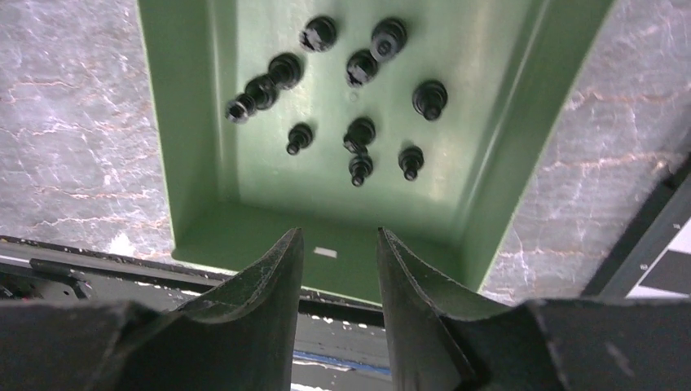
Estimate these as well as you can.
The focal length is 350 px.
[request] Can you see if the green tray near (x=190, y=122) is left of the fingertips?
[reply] yes
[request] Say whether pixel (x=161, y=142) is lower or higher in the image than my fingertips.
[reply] In the image, pixel (x=161, y=142) appears higher than the fingertips.
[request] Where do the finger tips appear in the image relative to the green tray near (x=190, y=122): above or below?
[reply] In the image, the finger tips are below the green tray near (x=190, y=122).
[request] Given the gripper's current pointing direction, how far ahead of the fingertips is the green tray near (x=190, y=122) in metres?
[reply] 0.081 metres along the approach axis.
